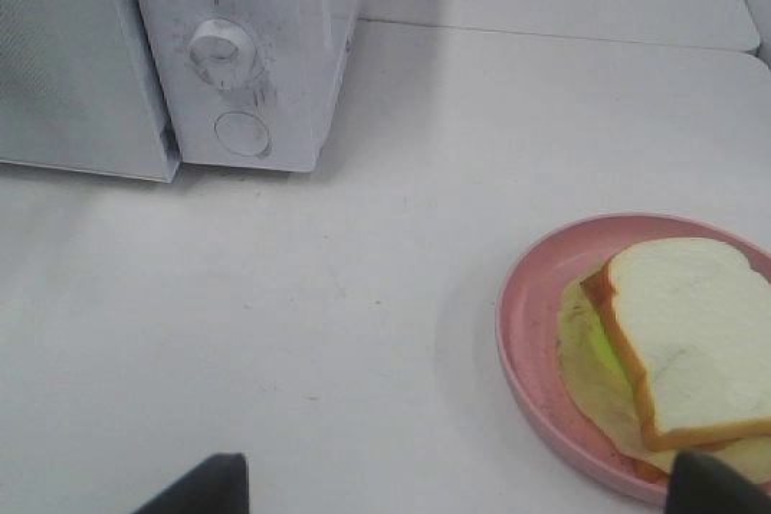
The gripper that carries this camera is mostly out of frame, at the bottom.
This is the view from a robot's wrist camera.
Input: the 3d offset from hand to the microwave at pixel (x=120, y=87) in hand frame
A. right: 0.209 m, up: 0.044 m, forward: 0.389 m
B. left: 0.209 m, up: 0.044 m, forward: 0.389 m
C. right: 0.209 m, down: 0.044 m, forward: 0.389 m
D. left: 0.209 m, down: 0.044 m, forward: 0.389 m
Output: B
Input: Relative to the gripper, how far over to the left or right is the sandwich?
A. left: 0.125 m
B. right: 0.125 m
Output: B
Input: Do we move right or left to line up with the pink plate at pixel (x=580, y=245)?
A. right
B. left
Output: A
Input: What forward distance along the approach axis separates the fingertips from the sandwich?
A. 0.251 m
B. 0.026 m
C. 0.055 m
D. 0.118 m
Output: A
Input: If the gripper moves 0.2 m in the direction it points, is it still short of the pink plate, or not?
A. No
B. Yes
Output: B
